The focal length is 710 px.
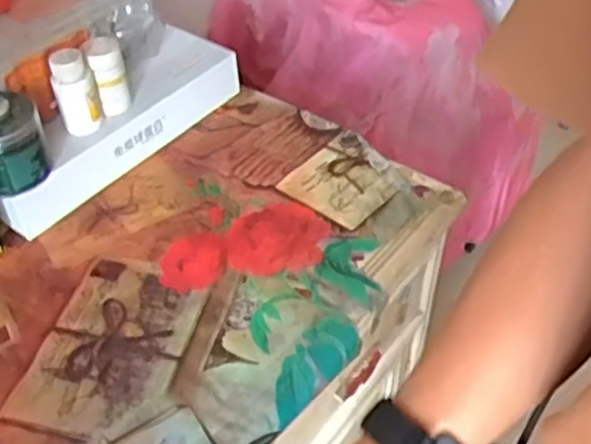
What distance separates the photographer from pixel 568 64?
0.970 ft

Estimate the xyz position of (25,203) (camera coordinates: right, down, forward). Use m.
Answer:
(-0.283, -0.019, 0.734)

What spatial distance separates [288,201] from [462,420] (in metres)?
0.441

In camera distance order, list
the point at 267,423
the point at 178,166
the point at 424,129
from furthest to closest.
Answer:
the point at 424,129 > the point at 178,166 > the point at 267,423

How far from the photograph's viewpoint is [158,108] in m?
0.830

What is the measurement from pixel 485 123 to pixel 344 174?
57.0 centimetres

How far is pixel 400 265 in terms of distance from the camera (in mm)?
729

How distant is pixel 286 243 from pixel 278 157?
0.467 feet

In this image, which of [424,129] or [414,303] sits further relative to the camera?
[424,129]

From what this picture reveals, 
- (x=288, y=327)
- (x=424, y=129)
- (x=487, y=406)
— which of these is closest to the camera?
(x=487, y=406)

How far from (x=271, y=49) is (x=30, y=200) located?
710 mm

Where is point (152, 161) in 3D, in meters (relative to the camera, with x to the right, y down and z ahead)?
(-0.169, -0.071, 0.832)

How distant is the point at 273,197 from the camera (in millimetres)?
791

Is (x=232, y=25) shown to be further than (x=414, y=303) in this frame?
Yes

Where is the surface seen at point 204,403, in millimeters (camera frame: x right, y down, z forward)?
(-79, 156, 609)

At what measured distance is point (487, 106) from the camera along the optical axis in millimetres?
1271

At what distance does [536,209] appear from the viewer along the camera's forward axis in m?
0.372

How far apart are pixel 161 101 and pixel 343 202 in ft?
0.812

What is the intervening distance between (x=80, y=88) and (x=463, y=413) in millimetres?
543

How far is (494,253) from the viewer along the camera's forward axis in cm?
38.4

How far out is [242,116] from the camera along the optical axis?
0.903 m

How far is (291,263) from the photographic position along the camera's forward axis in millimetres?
721

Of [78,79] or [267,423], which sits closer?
[267,423]
